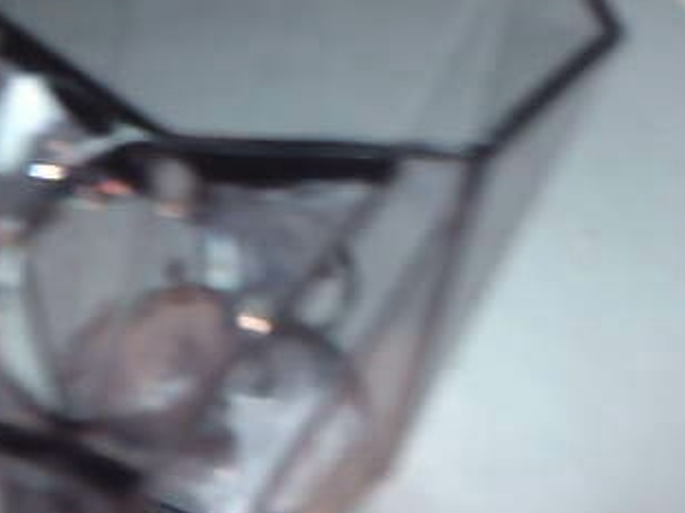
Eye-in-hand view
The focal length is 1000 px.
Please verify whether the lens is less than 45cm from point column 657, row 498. yes
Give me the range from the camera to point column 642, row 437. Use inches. 8.3
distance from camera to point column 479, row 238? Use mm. 238
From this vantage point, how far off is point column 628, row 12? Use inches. 12.6
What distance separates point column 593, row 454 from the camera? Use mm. 206
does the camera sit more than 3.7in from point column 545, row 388 yes
